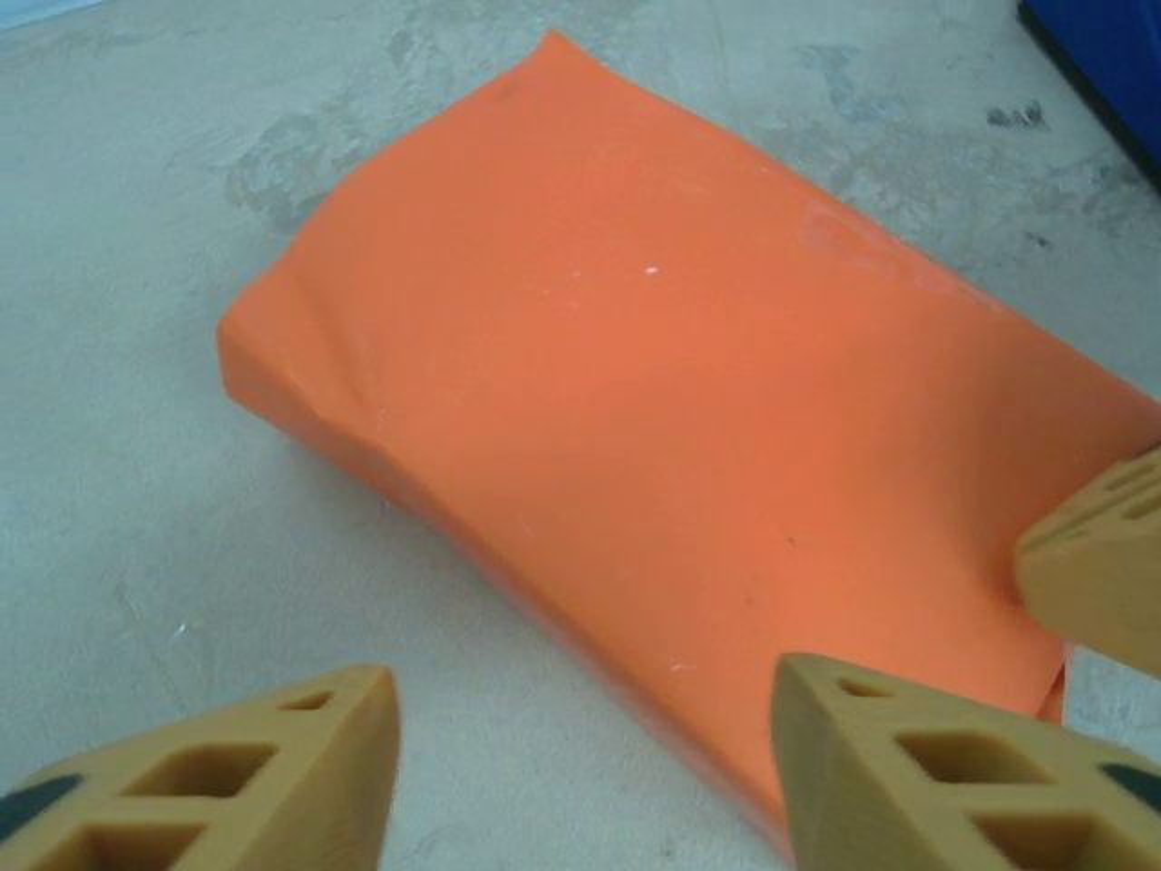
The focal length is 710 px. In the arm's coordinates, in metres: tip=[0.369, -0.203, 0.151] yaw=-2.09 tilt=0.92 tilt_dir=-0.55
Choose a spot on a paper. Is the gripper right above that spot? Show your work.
Paper: at (690, 418)
Where the gripper would land: (561, 743)
Offset right in the image ≈ 0.031 m
Offset up in the image ≈ 0.073 m
Image right, in the arm's axes = (cos(yaw), sin(yaw)) = (cos(-2.09), sin(-2.09)) = (-0.496, -0.868)
Image up, in the arm's axes = (-sin(yaw), cos(yaw)) = (0.868, -0.496)
Move = offset right · image right + offset up · image up = 0.031 · (-0.496, -0.868) + 0.073 · (0.868, -0.496) = (0.048, -0.063) m
Goal = tip + move = (0.369, -0.203) + (0.048, -0.063) = (0.417, -0.266) m
Length of the move = √(0.048² + (-0.063)²) = 0.079 m
Lined up (within 0.02 m)? 0.079 ≥ 0.02, so no
